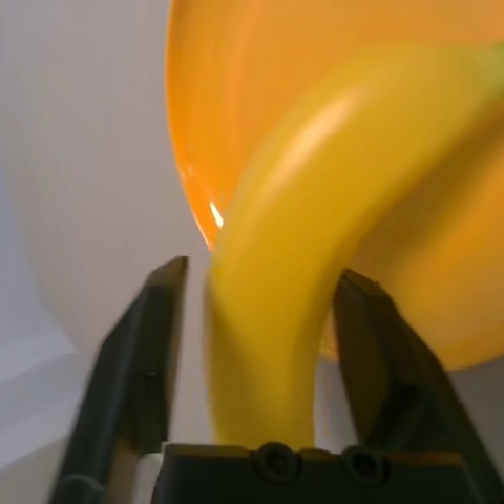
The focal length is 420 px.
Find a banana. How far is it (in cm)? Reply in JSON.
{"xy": [379, 123], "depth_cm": 8.9}
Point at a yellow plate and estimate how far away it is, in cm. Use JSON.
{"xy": [466, 256], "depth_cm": 13.1}
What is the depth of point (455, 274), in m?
0.135
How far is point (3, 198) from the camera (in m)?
0.681
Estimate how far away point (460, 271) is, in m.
0.133
